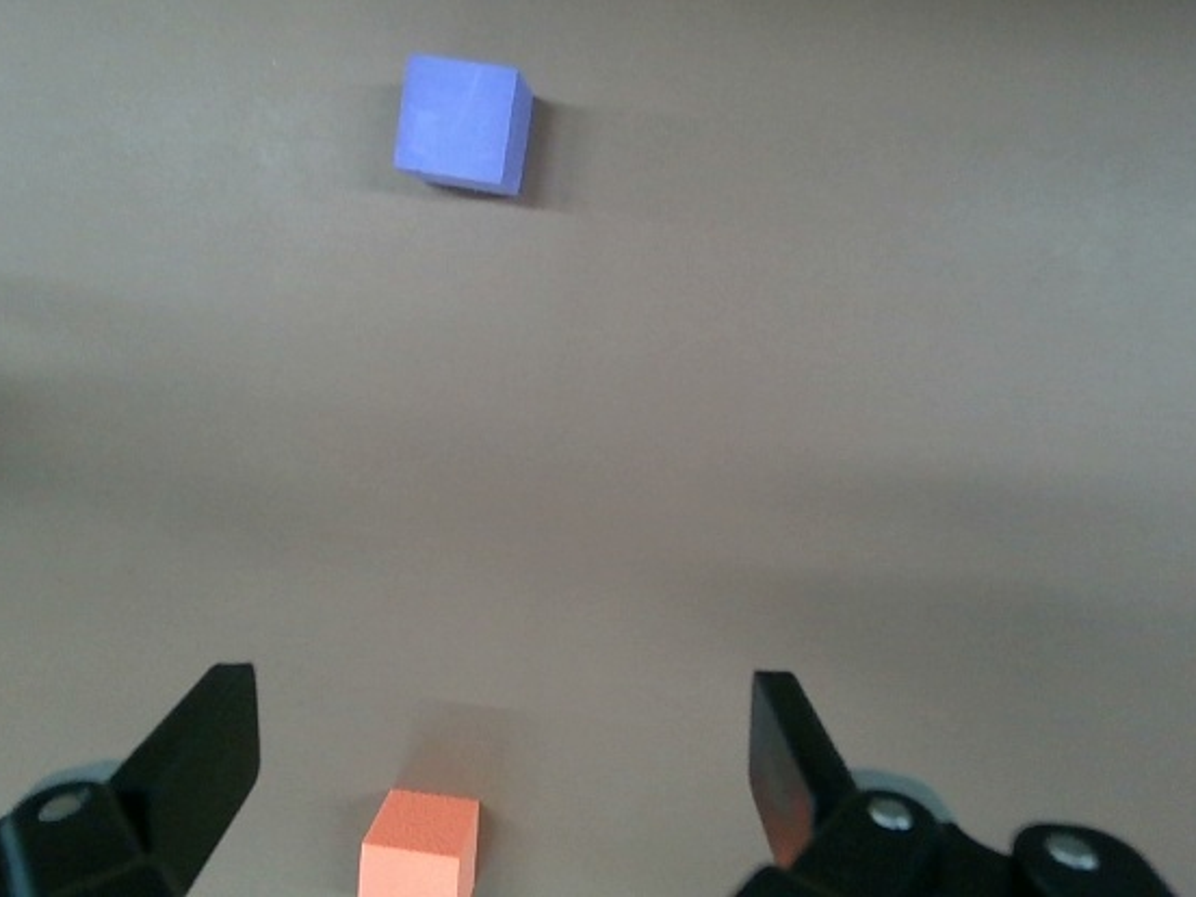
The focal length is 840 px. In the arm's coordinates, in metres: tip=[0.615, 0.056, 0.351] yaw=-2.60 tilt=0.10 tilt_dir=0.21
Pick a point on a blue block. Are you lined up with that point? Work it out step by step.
Blue block: at (466, 111)
Going straight down, the gripper lands at: (598, 430)
Error right in the picture ≈ -0.064 m
Error up in the picture ≈ 0.177 m
Picture right, in the arm's axes = (cos(yaw), sin(yaw)) = (cos(-2.60), sin(-2.60)) = (-0.857, -0.516)
Picture up, in the arm's axes = (-sin(yaw), cos(yaw)) = (0.516, -0.857)
Move = error right · picture right + error up · picture up = -0.064 · (-0.857, -0.516) + 0.177 · (0.516, -0.857) = (0.146, -0.119) m
Target = tip + move = (0.615, 0.056) + (0.146, -0.119) = (0.761, -0.063) m
Distance to move = √(0.146² + (-0.119)²) = 0.188 m
Lined up (within 0.02 m)? 0.188 ≥ 0.02, so no
